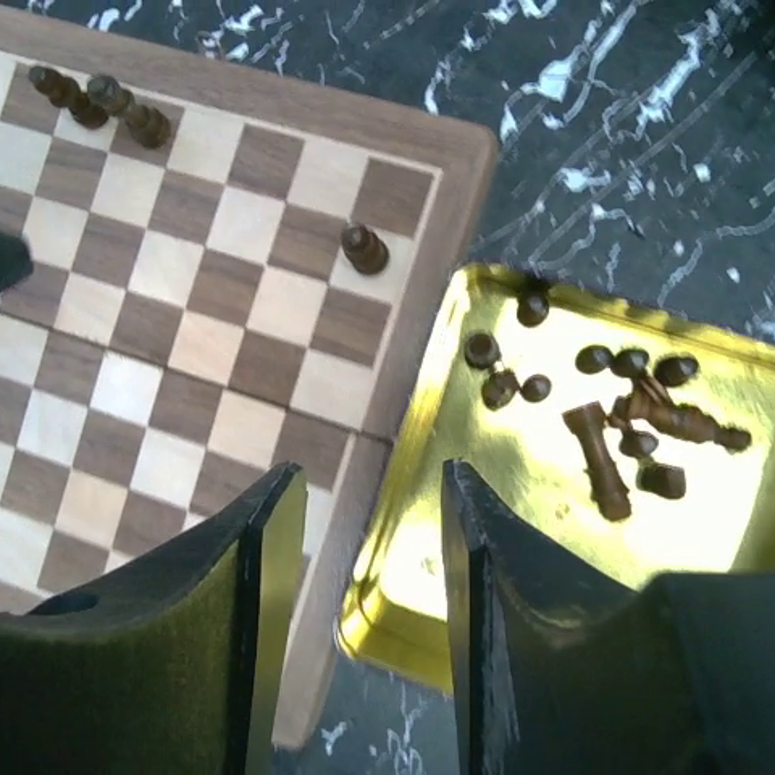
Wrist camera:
would 3 centimetres of forward travel leave the gripper short of the gold tin at <397, 599>
(yes/no) -> yes
